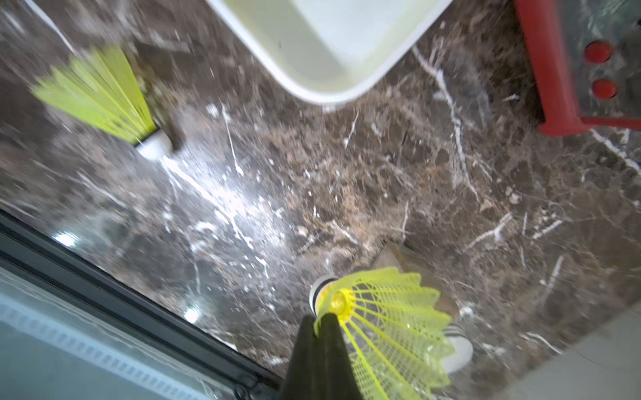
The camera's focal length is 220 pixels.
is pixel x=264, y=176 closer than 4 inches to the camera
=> No
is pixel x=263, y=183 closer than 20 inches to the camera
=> Yes
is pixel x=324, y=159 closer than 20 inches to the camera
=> Yes
